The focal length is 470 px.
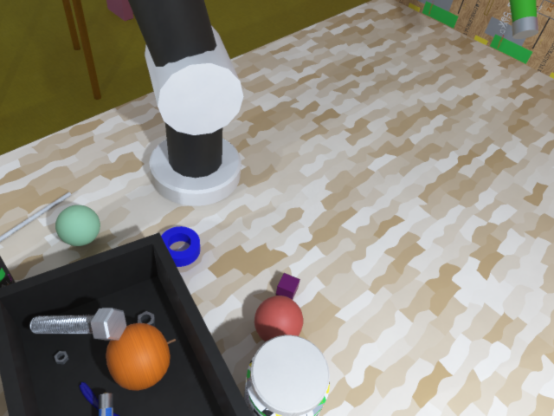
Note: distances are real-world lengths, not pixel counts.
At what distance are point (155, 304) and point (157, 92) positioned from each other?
26.9 cm

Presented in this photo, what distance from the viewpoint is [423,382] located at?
58.0 cm

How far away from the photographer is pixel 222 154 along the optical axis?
0.763 m

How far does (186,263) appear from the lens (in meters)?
0.654

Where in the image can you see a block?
(287, 286)

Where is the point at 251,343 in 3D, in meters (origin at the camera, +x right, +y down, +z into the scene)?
(-0.032, 0.169, 0.592)

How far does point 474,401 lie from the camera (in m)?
0.571

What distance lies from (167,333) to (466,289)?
1.377 ft

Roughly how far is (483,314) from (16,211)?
2.238ft

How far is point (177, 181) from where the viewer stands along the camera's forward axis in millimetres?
714

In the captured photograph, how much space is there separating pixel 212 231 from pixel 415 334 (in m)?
0.318

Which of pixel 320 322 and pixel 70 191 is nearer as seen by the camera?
pixel 320 322

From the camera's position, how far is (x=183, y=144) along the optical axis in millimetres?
675

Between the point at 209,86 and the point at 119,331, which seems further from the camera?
the point at 209,86

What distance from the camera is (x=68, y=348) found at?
0.561m

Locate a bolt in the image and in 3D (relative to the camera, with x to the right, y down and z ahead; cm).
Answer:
[97, 324], at (-18.6, 12.1, 49.1)

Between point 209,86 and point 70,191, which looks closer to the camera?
point 209,86

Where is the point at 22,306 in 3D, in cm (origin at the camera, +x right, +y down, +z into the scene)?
(-29.3, 11.3, 54.5)

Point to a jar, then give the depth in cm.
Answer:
(287, 379), 45.5 cm

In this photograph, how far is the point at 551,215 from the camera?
0.797 m
